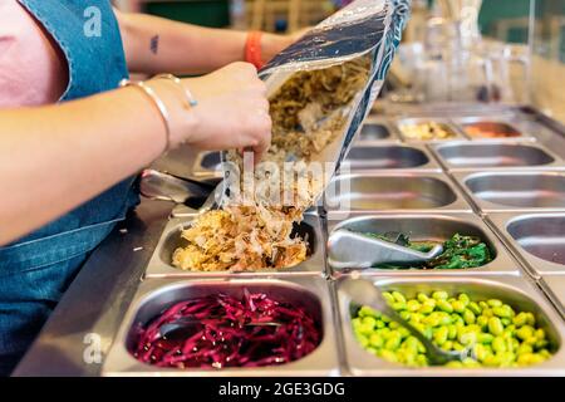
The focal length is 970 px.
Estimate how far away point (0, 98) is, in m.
0.80
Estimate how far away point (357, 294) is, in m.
0.79
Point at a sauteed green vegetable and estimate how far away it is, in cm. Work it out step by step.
Location: (451, 251)
Edge pixels: (364, 234), (491, 255)
Span in the image = sqrt((491 - 364)**2 + (255 - 234)**2) = 129 px
Physical span ~ 12.0 cm
Depth = focal length * physical span / span in the image = 970 * 12.0 / 129 = 90.2 cm
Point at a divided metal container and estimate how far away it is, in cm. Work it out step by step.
Location: (193, 288)
Edge pixels: (118, 331), (332, 320)
Span in the image = sqrt((332 - 118)**2 + (331 - 320)**2) = 214 px
Physical span ~ 17.7 cm
Depth = focal length * physical span / span in the image = 970 * 17.7 / 214 = 80.2 cm
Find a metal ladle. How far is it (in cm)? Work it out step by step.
Location: (379, 304)
Edge pixels: (345, 280), (461, 361)
Span in the image = sqrt((461 - 345)**2 + (361 - 280)**2) = 141 px
Physical span ~ 11.5 cm
Depth = focal length * physical span / span in the image = 970 * 11.5 / 141 = 79.1 cm
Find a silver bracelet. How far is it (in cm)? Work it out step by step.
Location: (156, 103)
Edge pixels: (128, 79), (170, 147)
Span in the image = sqrt((170 - 128)**2 + (147 - 79)**2) = 80 px
Physical span ~ 5.9 cm
Depth = focal length * physical span / span in the image = 970 * 5.9 / 80 = 71.5 cm
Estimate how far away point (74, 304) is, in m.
0.80
